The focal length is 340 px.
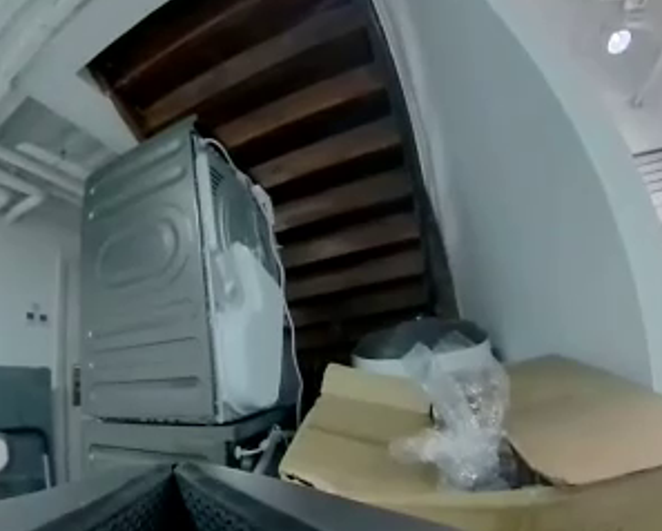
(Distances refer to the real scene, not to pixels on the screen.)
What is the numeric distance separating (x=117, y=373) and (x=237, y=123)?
141.8 centimetres

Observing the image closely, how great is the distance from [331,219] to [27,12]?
196.6 centimetres

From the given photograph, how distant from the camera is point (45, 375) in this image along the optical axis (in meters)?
1.576

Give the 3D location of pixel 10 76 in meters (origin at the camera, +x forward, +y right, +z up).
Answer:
(0.932, -1.301, 0.914)

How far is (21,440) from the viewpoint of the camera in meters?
1.244

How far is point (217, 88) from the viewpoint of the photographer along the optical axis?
148.8 cm

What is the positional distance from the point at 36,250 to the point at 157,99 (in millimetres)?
1570

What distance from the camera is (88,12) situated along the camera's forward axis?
0.941 m

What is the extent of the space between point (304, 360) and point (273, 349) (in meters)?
1.699

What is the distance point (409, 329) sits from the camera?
1.339 meters

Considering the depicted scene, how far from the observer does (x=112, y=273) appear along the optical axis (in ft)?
2.716

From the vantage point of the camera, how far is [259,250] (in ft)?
3.614

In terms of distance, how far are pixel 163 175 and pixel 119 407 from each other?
675 mm

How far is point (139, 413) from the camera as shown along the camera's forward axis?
0.701 metres

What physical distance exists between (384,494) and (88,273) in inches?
38.45

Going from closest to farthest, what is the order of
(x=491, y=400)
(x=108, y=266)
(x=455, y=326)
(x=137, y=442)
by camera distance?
1. (x=491, y=400)
2. (x=137, y=442)
3. (x=108, y=266)
4. (x=455, y=326)

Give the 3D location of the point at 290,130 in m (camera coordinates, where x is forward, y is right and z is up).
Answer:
(1.702, -0.172, 0.687)

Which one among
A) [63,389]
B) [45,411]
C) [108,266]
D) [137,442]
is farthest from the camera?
[63,389]

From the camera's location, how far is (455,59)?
111.2cm

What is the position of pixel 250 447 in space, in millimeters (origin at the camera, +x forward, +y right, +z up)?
(726, -164, -432)

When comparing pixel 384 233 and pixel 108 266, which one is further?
pixel 384 233

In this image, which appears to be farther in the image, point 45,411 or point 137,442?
point 45,411

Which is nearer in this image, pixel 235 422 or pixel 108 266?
pixel 235 422
